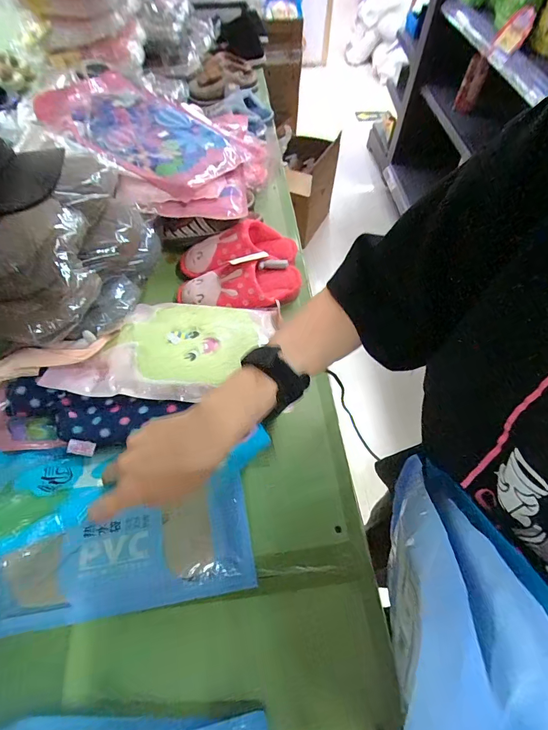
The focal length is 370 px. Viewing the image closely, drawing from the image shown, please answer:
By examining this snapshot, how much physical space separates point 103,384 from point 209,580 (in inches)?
10.79

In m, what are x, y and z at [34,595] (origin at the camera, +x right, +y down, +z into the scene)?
(-0.258, 0.248, 0.400)

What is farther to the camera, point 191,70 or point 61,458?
point 191,70

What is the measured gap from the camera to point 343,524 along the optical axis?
44.5cm

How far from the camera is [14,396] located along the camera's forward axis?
0.471 meters

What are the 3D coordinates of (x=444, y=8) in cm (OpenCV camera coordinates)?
(70.2, -147.0, 153.0)

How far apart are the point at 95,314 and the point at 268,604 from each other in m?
0.425

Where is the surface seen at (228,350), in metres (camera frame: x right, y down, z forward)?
(-0.064, -0.021, 0.519)

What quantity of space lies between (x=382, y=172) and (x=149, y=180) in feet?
5.854

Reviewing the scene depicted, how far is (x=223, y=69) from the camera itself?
105.2cm

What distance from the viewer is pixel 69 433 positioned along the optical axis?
0.458 meters

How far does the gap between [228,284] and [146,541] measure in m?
0.380

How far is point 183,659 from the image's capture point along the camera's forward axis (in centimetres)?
38.1

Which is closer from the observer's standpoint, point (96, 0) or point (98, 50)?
point (96, 0)

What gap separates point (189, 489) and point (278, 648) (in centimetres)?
22.6

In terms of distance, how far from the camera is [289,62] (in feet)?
5.010

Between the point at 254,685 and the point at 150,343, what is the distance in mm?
407

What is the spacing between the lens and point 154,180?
0.618 metres

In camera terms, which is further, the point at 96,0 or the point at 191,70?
the point at 191,70

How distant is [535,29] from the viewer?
47.17 inches

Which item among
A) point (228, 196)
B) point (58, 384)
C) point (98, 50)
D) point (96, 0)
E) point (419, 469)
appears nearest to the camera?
point (419, 469)

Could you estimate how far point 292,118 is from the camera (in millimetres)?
1607

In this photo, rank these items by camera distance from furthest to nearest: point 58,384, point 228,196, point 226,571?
point 228,196
point 58,384
point 226,571
